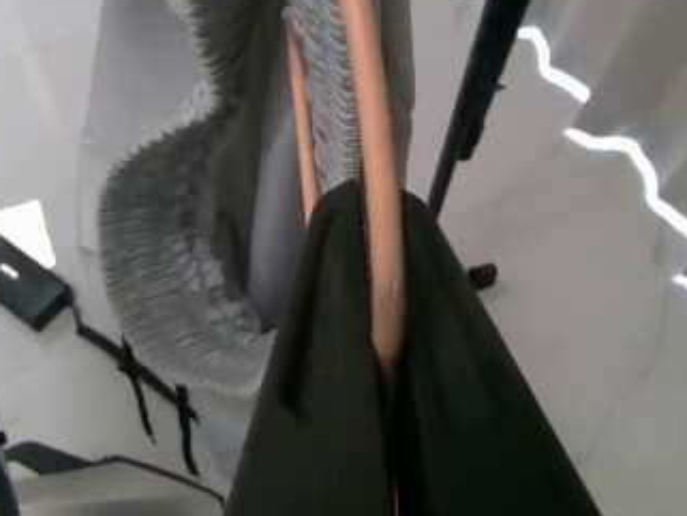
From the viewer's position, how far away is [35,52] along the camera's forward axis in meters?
1.516

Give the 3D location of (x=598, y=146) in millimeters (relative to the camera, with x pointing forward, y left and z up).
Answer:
(1532, -550, 247)

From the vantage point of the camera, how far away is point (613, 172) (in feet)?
4.927

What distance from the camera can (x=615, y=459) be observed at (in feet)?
3.933

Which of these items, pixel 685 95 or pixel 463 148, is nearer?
pixel 463 148

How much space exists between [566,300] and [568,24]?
2.163 ft

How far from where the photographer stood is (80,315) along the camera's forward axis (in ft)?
3.918

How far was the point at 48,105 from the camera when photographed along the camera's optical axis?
56.90 inches

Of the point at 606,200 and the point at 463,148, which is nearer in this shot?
the point at 463,148

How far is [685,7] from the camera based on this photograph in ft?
4.130

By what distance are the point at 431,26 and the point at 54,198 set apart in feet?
3.207

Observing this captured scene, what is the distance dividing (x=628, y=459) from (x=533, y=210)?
505 mm

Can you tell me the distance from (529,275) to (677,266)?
0.297 m

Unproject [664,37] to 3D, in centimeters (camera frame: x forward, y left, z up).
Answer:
(132.1, -60.5, 42.1)

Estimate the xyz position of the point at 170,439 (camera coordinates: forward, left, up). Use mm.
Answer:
(1126, 286, -292)

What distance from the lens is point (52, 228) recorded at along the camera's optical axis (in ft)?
4.251

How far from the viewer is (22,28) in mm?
1551

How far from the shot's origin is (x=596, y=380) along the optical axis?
1.267 m

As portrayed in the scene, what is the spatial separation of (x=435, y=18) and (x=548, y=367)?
3.002 feet

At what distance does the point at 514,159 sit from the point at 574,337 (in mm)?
413
